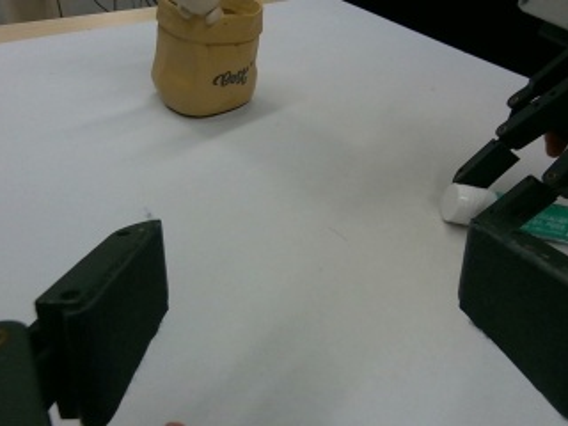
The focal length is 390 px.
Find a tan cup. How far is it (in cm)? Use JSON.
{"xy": [205, 73], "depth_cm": 27.9}
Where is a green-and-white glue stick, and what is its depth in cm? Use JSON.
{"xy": [565, 224], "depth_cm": 24.6}
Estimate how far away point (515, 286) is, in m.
0.08
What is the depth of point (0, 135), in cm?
25.3
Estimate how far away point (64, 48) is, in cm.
35.7
